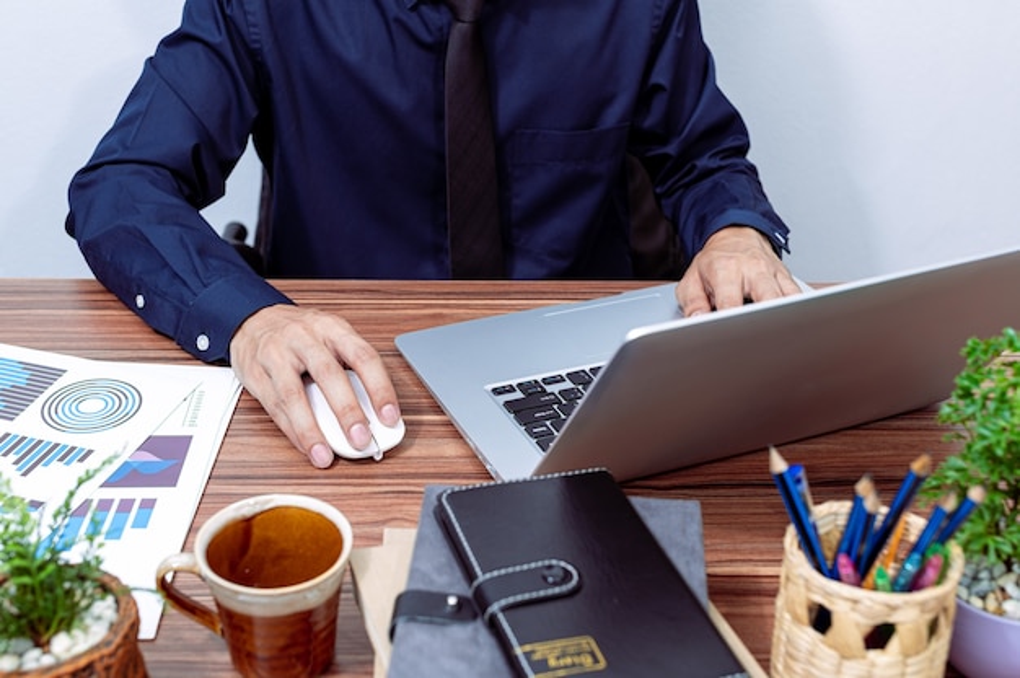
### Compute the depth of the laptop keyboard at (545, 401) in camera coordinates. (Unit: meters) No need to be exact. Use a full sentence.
The laptop keyboard at (545, 401) lies at roughly 1.24 meters from the camera.

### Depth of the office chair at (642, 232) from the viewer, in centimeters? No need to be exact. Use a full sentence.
The office chair at (642, 232) has a depth from the camera of 178 centimeters.

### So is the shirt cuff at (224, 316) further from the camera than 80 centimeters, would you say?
Yep.

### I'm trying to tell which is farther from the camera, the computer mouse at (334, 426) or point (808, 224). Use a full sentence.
Between the computer mouse at (334, 426) and point (808, 224), the object deeper in the scene is point (808, 224).

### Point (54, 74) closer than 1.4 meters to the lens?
Nope.

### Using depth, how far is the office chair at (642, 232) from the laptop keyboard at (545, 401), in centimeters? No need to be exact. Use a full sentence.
A string stretched from the office chair at (642, 232) to the laptop keyboard at (545, 401) would measure 57 centimeters.

